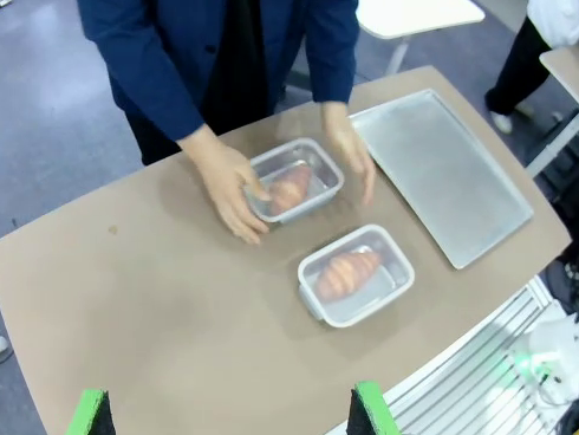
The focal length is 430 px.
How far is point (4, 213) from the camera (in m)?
1.769
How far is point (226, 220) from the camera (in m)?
0.721
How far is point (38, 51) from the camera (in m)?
2.169
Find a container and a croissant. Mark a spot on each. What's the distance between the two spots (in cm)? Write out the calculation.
Container: pixel (392, 278), depth ≈ 75.1 cm
Croissant: pixel (347, 271), depth ≈ 71.8 cm
Offset across the image ≈ 9.7 cm
Depth offset = 75.1 − 71.8 = 3.3 cm
Straight-line distance = √(offset across the image² + depth offset²) = √(9.7² + 3.3²) = 10.2 cm
